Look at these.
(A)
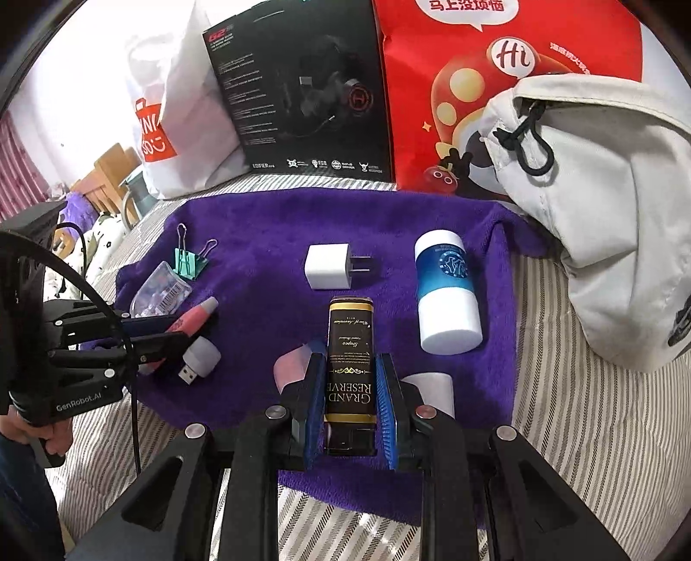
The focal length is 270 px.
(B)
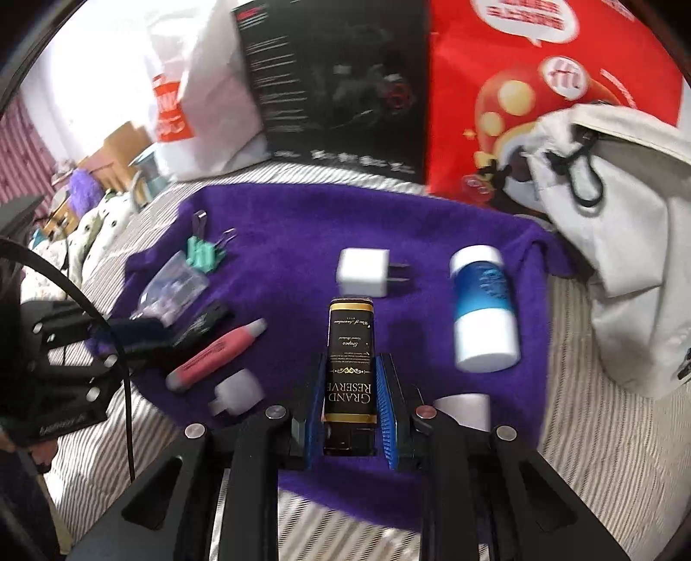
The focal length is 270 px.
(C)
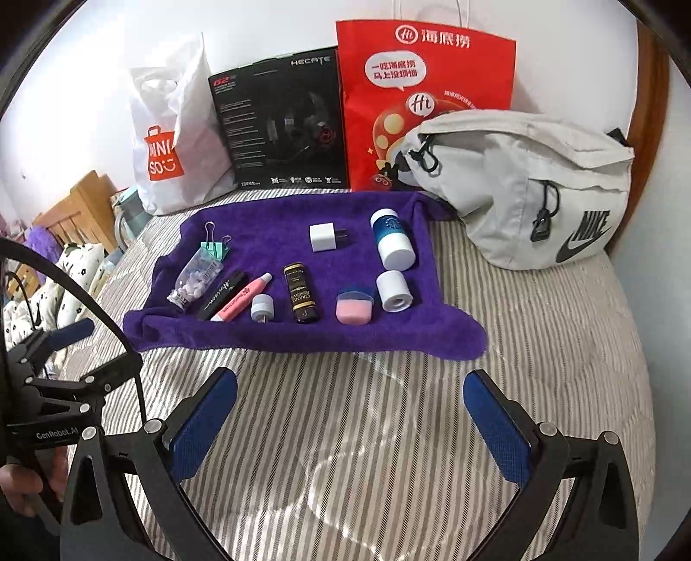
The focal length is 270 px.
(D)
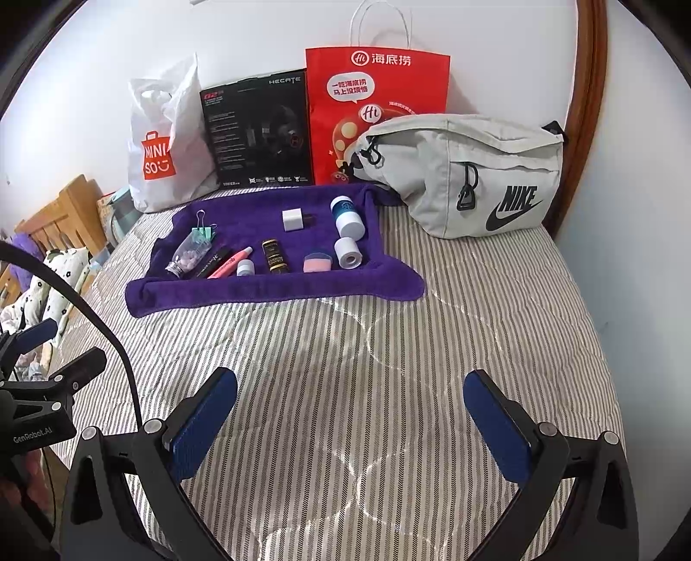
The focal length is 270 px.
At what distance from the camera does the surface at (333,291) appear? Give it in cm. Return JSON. {"answer_cm": 30.4}
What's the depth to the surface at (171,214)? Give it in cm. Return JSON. {"answer_cm": 46.6}
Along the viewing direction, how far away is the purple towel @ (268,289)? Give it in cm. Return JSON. {"answer_cm": 29.4}
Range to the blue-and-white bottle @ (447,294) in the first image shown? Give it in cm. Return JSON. {"answer_cm": 13.8}
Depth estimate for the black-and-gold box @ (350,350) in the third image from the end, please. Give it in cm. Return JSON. {"answer_cm": 12.1}
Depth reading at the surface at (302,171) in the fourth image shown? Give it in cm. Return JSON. {"answer_cm": 46.9}
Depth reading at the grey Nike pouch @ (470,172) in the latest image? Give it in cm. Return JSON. {"answer_cm": 29.8}
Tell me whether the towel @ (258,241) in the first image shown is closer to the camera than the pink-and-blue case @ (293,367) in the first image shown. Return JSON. {"answer": false}
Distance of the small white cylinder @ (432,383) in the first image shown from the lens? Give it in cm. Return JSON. {"answer_cm": 12.0}
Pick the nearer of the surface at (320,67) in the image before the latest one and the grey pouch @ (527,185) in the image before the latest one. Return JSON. {"answer": "grey pouch @ (527,185) in the image before the latest one"}
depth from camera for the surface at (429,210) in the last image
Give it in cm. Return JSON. {"answer_cm": 35.2}
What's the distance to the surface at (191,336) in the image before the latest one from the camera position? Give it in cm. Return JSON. {"answer_cm": 24.1}
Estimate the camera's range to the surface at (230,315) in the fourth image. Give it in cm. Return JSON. {"answer_cm": 29.8}
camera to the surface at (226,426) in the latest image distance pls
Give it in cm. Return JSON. {"answer_cm": 21.2}
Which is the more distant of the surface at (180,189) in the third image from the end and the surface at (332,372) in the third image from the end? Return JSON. {"answer": "surface at (180,189) in the third image from the end"}
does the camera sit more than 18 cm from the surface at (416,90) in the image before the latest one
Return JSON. {"answer": true}
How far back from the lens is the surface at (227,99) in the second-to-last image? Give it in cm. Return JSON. {"answer_cm": 30.0}
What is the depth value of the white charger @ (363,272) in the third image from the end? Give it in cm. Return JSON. {"answer_cm": 16.8}
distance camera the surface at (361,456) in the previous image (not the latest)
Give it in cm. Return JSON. {"answer_cm": 18.5}
